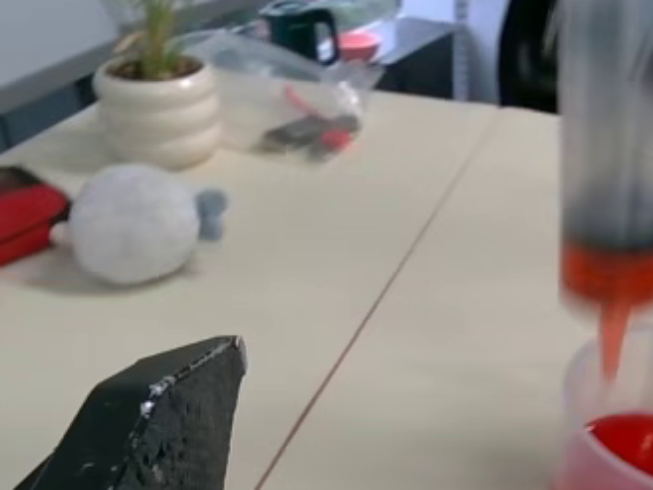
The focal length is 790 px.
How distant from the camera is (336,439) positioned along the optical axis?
0.394 meters

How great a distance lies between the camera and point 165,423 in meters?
0.075

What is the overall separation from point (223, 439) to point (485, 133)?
2.232 feet

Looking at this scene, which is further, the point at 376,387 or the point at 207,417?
the point at 376,387

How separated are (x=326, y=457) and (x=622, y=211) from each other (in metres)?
0.215

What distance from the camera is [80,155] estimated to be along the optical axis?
0.693 meters

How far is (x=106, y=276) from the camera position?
1.667ft

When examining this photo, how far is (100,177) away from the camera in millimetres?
517

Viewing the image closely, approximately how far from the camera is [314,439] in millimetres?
395

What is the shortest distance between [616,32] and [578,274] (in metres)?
0.074

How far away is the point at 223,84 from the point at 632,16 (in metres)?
0.561

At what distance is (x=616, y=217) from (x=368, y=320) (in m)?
0.273

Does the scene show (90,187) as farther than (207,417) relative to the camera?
Yes

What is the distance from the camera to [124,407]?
0.074 metres

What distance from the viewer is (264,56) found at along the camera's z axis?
2.506ft

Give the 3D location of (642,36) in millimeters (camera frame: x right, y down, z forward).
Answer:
(81, -54, 199)

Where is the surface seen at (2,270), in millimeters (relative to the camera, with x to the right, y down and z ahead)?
(-212, 18, 542)

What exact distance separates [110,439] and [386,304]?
17.08 inches

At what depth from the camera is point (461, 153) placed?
27.65 inches

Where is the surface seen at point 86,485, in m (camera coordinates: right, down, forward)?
(-0.020, 0.020, 0.065)
